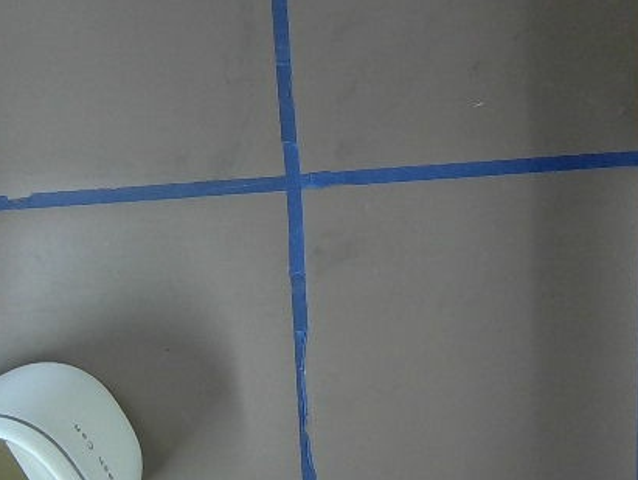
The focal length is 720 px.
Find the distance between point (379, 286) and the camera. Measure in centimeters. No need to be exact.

49 cm

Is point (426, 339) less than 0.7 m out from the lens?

yes

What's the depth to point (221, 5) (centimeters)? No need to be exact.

46 cm

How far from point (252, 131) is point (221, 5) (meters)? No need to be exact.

0.08 m

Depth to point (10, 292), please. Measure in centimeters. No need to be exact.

48 cm

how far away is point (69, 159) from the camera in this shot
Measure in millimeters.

467 mm

